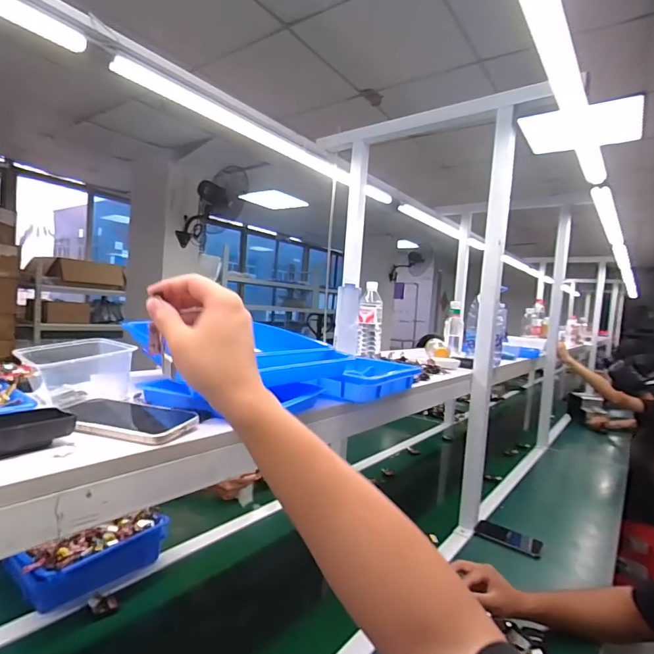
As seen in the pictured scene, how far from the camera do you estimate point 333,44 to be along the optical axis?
1923 mm

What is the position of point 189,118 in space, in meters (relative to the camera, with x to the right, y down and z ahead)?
(-0.801, -1.216, 2.422)

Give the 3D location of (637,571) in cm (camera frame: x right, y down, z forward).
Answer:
(138.4, 109.0, 185.0)

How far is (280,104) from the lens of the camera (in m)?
2.177

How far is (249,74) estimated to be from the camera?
6.902ft

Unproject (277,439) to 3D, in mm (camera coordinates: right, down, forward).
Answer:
(-39, 88, 326)

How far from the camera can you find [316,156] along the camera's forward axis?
1286 mm

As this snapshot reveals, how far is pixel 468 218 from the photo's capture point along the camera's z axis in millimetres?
1876

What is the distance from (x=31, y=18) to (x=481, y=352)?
112.4 centimetres

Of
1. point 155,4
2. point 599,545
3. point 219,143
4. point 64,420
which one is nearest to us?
point 64,420

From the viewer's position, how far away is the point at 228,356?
330 mm

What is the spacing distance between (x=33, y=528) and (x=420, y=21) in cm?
207.9

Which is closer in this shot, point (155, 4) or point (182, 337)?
point (182, 337)

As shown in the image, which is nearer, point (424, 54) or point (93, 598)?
point (93, 598)

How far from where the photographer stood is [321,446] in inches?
12.90

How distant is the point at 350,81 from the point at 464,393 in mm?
1661

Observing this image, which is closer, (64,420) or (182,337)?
(182,337)

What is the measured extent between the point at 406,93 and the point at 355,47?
1.044ft

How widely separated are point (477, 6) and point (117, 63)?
1376 millimetres

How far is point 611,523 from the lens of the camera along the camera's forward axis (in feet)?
4.049

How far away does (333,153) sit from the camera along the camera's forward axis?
1.321 metres

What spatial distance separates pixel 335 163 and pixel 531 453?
52.23 inches

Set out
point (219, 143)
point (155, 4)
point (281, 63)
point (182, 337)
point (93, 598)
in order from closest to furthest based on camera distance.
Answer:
point (182, 337), point (93, 598), point (155, 4), point (281, 63), point (219, 143)
